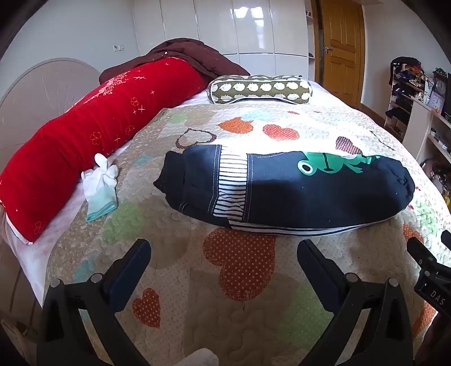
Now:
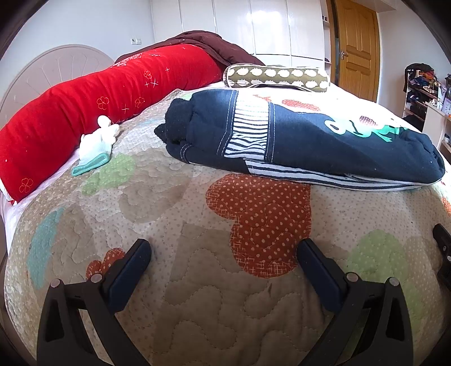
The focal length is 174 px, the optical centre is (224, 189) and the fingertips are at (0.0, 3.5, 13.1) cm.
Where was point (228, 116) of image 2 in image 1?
[214, 176]
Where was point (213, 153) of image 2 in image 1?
[205, 211]
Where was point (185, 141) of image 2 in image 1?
[182, 200]
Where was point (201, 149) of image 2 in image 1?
[195, 207]
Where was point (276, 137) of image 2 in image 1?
[252, 197]
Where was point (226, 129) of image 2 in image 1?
[213, 193]
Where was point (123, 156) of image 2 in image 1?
[129, 204]
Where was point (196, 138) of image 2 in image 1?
[190, 199]
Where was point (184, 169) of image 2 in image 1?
[183, 219]
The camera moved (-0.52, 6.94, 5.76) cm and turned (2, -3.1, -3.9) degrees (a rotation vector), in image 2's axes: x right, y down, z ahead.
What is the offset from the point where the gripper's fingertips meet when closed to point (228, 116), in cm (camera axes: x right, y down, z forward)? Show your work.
Match in image 1: (214, 176)
Lens distortion: small
With the camera's turn undone = (214, 176) rotated by (-2, 3.1, 3.9) degrees = (224, 182)
Shift in y = 182 − 116 = 66 px
Pixels from centre = 182 − 189 = -7 px
Depth = (focal length × move down − pixels from centre × move ahead) / shift = (174 × 6.94 − (-7) × 5.76) / 66 = (1207.56 − (-40.32)) / 66 = 1247.88 / 66 = 18.9 cm
Right of the camera ≈ 0.5 cm
Down from the camera ≈ -8.4 cm
Offset = (right, down, depth) − fingertips = (0.5, -8.4, 18.9) − (0.0, 3.5, 13.1) = (0.5, -11.9, 5.8) cm
Would closing now pinch that exact spot? no
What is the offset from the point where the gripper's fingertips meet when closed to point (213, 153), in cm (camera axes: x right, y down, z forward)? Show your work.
Match in image 1: (205, 211)
Lens distortion: small
With the camera's turn undone = (205, 211) rotated by (-2, 3.1, 3.9) degrees = (213, 216)
Shift in y = 216 − 153 = 63 px
Pixels from centre = 216 − 189 = 27 px
Depth = (focal length × move down − pixels from centre × move ahead) / shift = (174 × 6.94 − 27 × 5.76) / 63 = (1207.56 − 155.52) / 63 = 1052.04 / 63 = 16.7 cm
Right of the camera = (x − centre x) × depth / focal length = (213 − 224) × 16.7 / 174 = -1.1 cm
Down from the camera = (y − centre y) × depth / focal length = (153 − 189) × 16.7 / 174 = -3.5 cm
Offset = (right, down, depth) − fingertips = (-1.1, -3.5, 16.7) − (0.0, 3.5, 13.1) = (-1.1, -7.0, 3.6) cm
Would closing now pinch that exact spot? no
